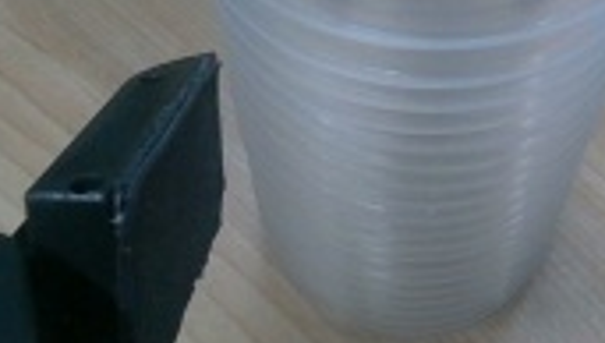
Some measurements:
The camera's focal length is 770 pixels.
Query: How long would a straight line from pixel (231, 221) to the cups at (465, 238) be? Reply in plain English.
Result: 7.0 centimetres or so.
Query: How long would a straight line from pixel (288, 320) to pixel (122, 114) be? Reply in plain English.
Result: 10.1 centimetres or so.
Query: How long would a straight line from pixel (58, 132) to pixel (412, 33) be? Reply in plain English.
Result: 13.9 centimetres or so.
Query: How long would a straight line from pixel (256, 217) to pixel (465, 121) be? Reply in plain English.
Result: 9.3 centimetres or so.
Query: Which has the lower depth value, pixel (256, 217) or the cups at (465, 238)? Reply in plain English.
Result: The cups at (465, 238) is closer.
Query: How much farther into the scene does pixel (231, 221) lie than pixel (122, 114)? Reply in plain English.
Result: Looks like 10.6 centimetres.
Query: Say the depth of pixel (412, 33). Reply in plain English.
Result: Close to 9.8 centimetres.
